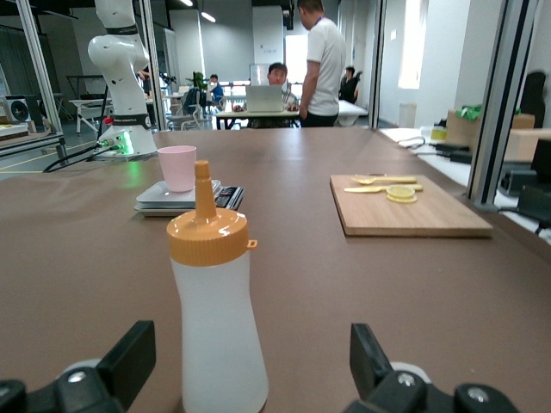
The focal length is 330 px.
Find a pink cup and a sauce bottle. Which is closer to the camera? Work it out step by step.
Pink cup: at (177, 167), depth ≈ 65.0 cm
Sauce bottle: at (215, 319), depth ≈ 22.2 cm
Comparison: 22.2 < 65.0
Answer: sauce bottle
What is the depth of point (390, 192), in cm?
69.6
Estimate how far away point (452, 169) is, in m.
0.979
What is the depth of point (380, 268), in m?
0.458
